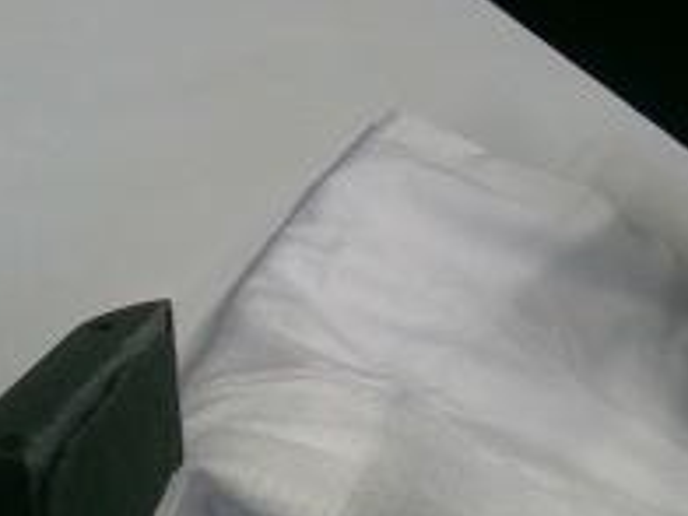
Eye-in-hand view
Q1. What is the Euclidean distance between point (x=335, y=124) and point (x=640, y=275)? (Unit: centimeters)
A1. 13.5 centimeters

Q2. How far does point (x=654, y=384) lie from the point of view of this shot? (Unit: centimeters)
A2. 25.3 centimeters

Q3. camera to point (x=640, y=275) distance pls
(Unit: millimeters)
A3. 298 millimeters

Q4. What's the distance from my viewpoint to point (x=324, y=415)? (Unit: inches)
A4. 5.3 inches

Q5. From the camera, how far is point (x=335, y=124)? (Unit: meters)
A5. 0.278 meters

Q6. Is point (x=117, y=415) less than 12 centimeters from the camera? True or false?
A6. true

